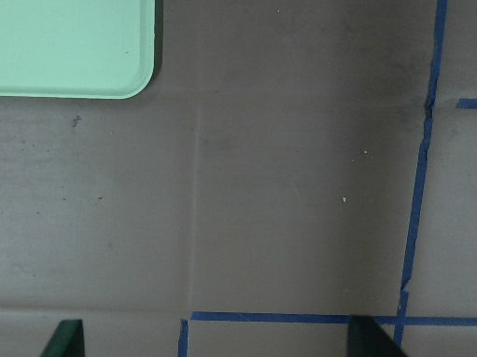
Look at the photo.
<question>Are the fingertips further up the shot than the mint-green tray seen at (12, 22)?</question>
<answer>No.</answer>
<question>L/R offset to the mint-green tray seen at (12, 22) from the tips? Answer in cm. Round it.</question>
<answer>17 cm to the left.</answer>
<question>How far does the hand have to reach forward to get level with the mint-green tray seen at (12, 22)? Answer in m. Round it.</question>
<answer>0.27 m.</answer>
